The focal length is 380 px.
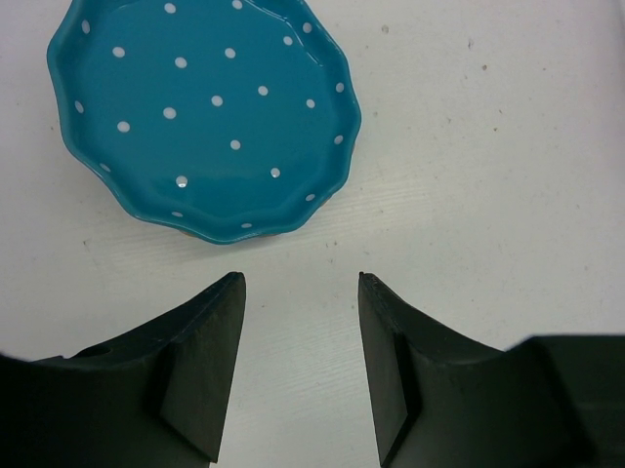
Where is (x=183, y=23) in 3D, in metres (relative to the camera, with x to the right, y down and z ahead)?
(-0.087, -0.142, 0.249)

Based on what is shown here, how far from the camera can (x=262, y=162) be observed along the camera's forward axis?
0.860ft

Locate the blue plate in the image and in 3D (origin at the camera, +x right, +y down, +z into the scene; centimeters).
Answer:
(200, 117), at (-7.5, -8.0, 24.9)

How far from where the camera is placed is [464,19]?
372 millimetres

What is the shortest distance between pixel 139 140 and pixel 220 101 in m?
0.06

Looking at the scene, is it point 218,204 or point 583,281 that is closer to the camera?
point 218,204

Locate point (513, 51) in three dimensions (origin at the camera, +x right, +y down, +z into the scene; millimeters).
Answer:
(201, -191, 382)

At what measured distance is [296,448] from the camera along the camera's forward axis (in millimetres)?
318

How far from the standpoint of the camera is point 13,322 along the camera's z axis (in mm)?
279

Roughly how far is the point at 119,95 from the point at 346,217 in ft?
0.64

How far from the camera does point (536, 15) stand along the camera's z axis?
0.39 meters

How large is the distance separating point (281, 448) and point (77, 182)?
0.27m

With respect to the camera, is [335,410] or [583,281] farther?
[583,281]

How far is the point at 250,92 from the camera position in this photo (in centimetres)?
26.3

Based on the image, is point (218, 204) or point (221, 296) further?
point (218, 204)

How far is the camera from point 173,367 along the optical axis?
76 mm

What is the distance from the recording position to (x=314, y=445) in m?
0.32

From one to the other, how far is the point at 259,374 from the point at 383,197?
18.7cm
